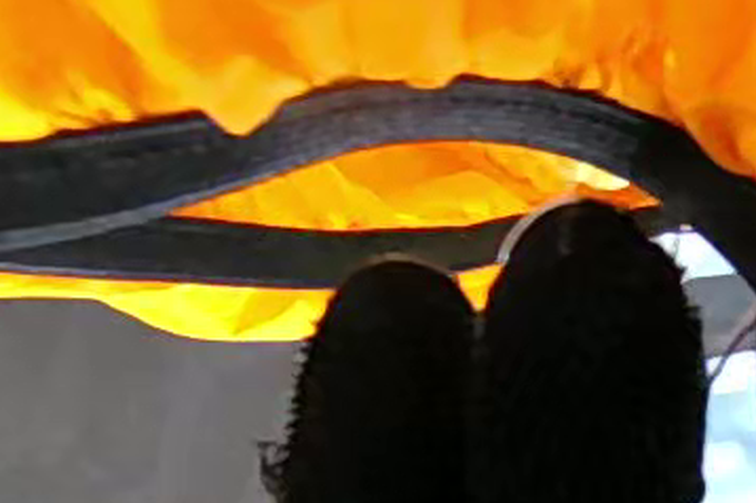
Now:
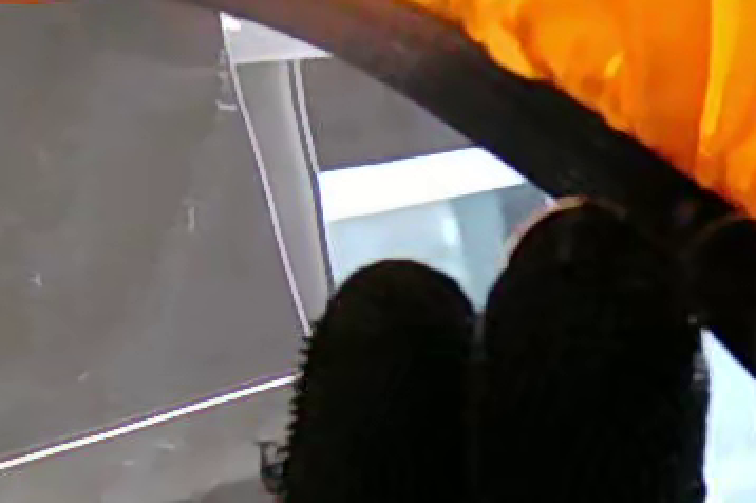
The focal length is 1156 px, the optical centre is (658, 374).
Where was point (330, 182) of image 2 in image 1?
hidden
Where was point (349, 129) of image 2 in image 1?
hidden
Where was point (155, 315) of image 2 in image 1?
out of view
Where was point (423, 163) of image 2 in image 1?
hidden
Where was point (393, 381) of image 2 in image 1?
on the gripper
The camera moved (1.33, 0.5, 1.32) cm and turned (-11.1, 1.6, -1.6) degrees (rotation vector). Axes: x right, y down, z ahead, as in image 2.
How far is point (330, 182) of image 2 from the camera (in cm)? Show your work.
In image 1: hidden, so can't triangulate
Estimated depth ≈ 61.2 cm
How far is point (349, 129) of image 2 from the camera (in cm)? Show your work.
In image 1: hidden, so can't triangulate
Estimated depth ≈ 61.9 cm
